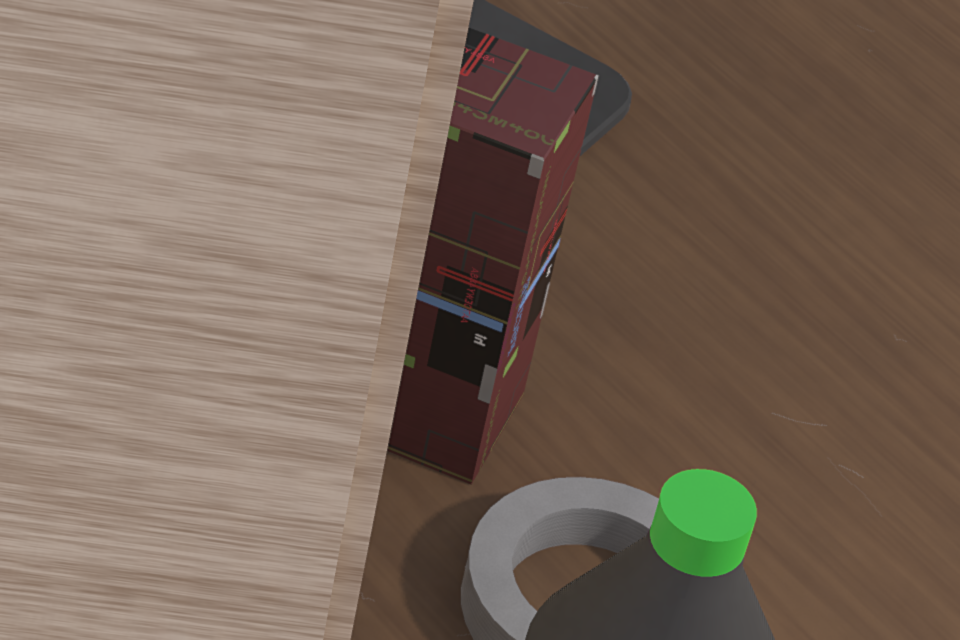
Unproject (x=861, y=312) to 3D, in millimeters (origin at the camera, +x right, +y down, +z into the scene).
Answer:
(192, -4, 1413)

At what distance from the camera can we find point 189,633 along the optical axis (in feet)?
2.64

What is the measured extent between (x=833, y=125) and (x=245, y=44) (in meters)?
0.90

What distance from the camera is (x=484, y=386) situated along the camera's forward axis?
4.071 feet

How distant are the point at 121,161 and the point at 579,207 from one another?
766 millimetres

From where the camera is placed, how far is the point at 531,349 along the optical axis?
1301 millimetres

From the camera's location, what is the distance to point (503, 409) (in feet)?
4.23

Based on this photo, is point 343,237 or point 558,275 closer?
point 343,237

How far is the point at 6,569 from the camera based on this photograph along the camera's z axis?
31.01 inches

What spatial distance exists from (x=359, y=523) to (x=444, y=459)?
0.50 metres

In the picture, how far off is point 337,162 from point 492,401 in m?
0.57

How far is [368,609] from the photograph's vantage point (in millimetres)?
1218

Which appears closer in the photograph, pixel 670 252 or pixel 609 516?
pixel 609 516

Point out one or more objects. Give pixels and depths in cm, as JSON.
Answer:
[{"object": "box", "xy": [489, 251], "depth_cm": 119.2}]

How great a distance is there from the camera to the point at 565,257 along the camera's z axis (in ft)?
4.62

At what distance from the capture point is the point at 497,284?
47.31 inches

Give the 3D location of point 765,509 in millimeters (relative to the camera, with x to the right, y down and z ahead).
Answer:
(132, 88, 1301)

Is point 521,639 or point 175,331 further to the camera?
point 521,639
